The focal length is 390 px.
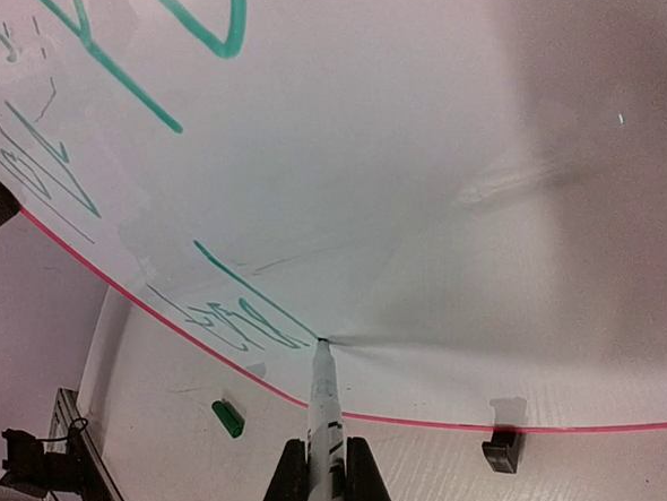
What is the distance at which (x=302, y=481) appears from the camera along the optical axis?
71mm

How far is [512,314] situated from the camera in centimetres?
9.9

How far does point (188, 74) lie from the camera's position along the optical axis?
0.062m

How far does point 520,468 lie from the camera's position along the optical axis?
0.572 feet

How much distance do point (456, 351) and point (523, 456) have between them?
4.44 inches

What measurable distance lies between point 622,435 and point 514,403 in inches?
3.00

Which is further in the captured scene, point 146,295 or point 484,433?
point 484,433

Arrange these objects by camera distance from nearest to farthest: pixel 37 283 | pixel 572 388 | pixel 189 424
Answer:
1. pixel 572 388
2. pixel 189 424
3. pixel 37 283

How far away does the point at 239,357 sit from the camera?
0.636 ft

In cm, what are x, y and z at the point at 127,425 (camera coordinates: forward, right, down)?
(43.7, -27.7, 23.5)

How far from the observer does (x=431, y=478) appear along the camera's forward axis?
0.202m

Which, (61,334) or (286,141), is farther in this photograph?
(61,334)

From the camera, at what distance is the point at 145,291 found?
0.522 ft

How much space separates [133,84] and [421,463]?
0.236 meters

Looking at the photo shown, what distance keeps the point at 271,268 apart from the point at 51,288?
25.40 inches

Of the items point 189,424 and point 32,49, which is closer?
point 32,49

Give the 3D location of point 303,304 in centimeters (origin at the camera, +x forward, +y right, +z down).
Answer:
(12.3, -1.0, 1.7)

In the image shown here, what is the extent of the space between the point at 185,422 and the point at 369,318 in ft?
1.080

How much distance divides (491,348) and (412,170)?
77 millimetres

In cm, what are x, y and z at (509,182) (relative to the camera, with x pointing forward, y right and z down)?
(6.4, 3.1, -1.2)

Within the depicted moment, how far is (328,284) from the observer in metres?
0.110

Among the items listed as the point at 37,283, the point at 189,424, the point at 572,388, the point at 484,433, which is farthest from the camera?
the point at 37,283

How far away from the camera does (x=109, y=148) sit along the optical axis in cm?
8.4
